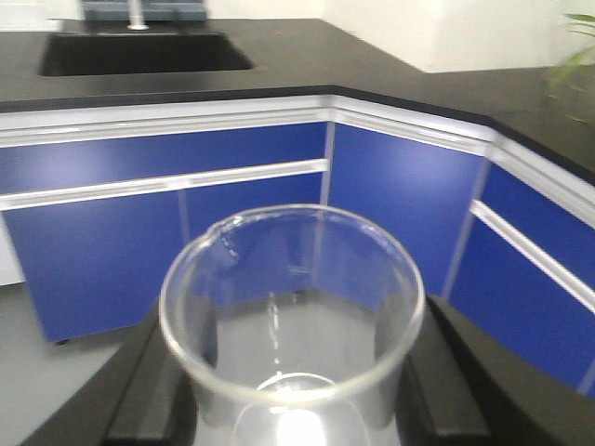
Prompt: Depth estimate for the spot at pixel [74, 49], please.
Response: 1.355 m.

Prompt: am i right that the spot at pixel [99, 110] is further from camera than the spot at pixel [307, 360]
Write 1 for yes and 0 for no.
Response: 1

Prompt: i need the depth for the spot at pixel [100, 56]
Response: 1.386 m.

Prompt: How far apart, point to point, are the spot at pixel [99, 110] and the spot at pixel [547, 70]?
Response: 1.179 m.

